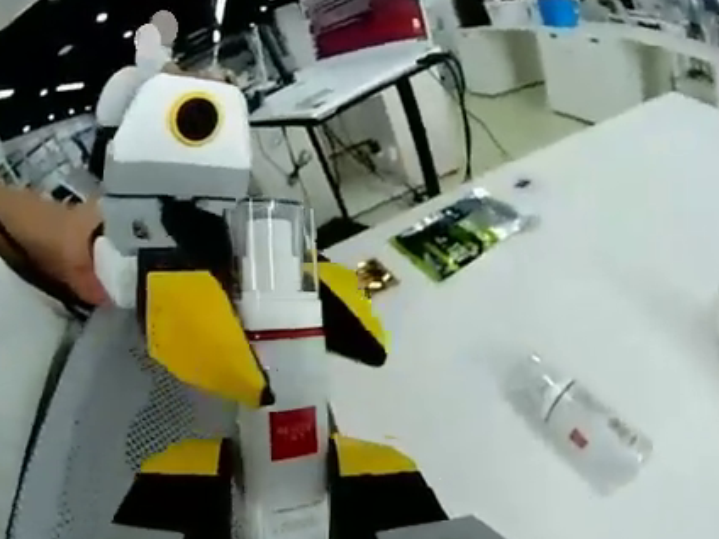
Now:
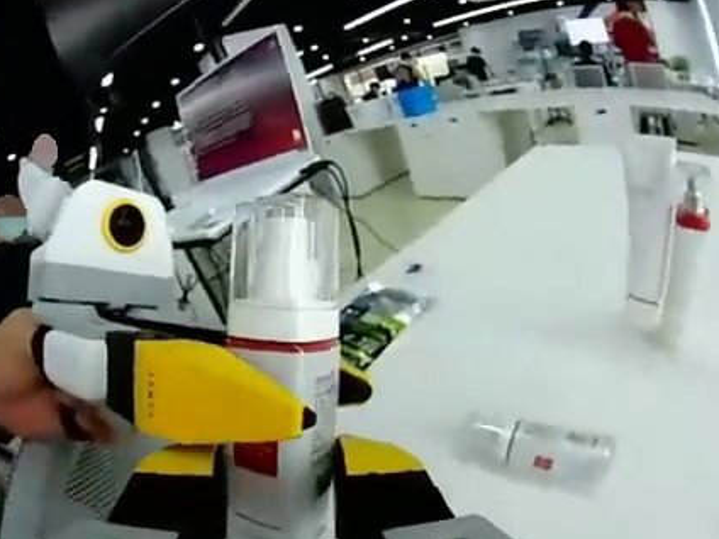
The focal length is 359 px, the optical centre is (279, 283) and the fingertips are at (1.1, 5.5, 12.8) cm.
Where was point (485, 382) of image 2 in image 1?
[557, 326]
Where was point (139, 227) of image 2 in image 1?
[211, 120]
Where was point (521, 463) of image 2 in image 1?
[559, 429]
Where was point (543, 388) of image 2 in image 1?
[606, 358]
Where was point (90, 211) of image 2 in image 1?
[156, 107]
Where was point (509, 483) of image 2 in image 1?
[542, 446]
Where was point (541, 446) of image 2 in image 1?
[583, 420]
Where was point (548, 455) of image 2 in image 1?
[586, 433]
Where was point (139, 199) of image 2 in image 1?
[215, 90]
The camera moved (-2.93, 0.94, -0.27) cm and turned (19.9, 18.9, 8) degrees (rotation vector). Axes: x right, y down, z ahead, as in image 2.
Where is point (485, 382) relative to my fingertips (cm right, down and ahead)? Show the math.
In image 1: (557, 326)
Lens distortion: too large to triangulate
Depth by eye ≈ 27.8 cm
Right of the camera ≈ 18.7 cm
Down from the camera ≈ 9.0 cm
Offset = (right, down, depth) − fingertips = (18.7, 9.0, 27.8) − (1.1, 5.5, 12.8) = (17.6, 3.5, 15.0) cm
Between the fingers? no
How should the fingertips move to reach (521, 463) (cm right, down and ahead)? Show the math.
In image 1: (559, 429)
Lens distortion: too large to triangulate
Depth by eye ≈ 18.1 cm
Right of the camera ≈ 16.5 cm
Down from the camera ≈ 12.3 cm
Offset = (right, down, depth) − fingertips = (16.5, 12.3, 18.1) − (1.1, 5.5, 12.8) = (15.4, 6.8, 5.3) cm
Between the fingers? no
